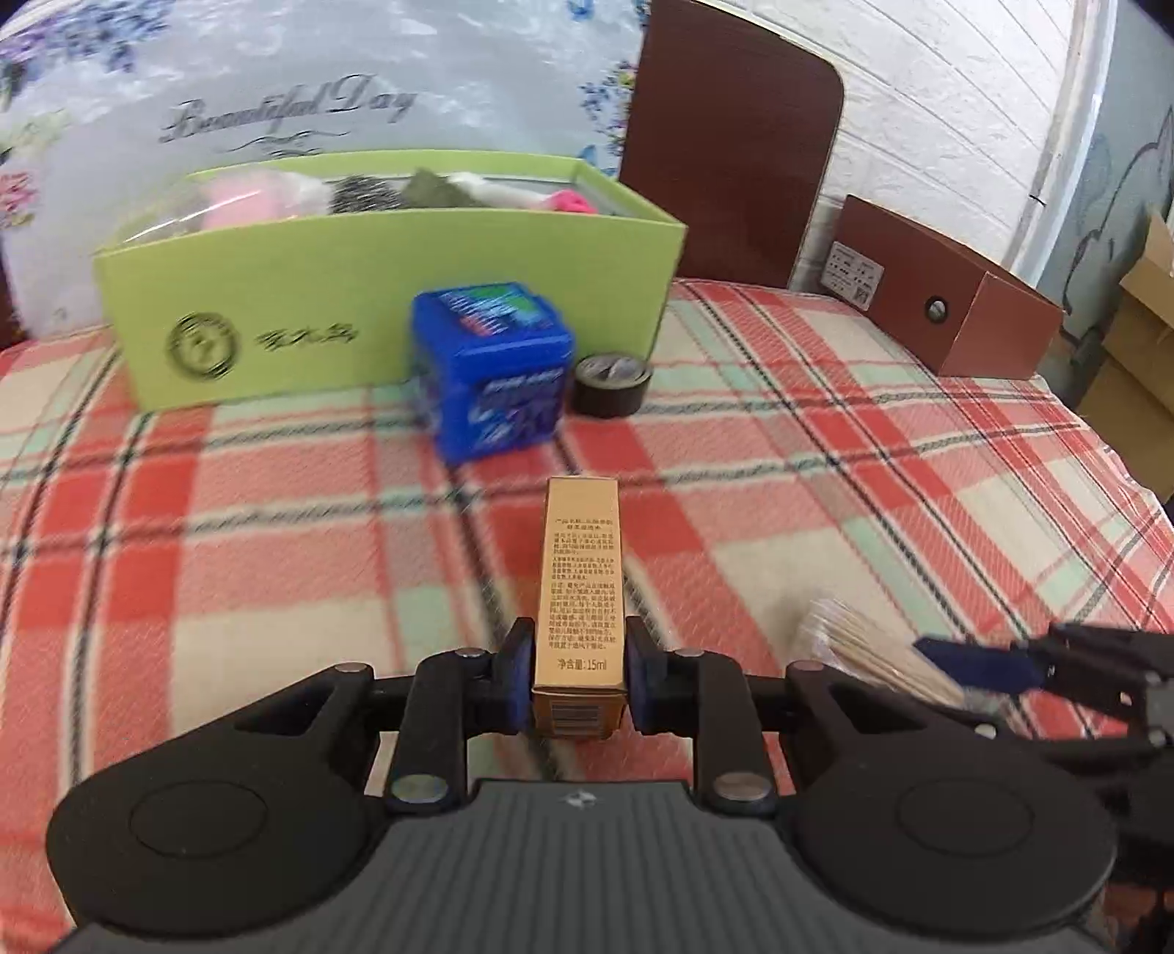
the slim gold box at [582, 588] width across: 0.021 m
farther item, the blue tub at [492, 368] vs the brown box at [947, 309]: the brown box
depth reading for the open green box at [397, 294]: 0.218 m
